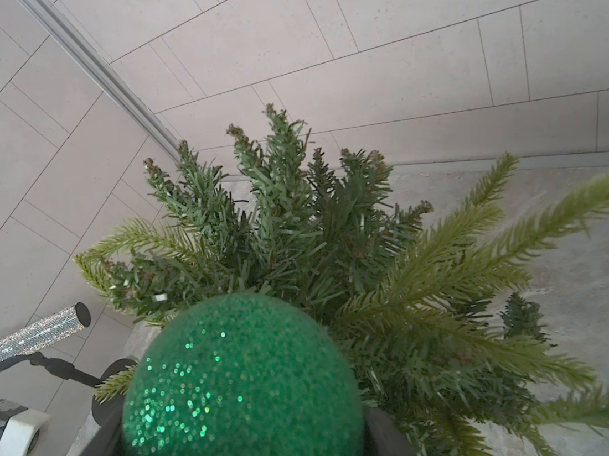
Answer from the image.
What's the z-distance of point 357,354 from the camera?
216 mm
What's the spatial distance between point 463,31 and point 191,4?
360 mm
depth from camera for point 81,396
712 mm
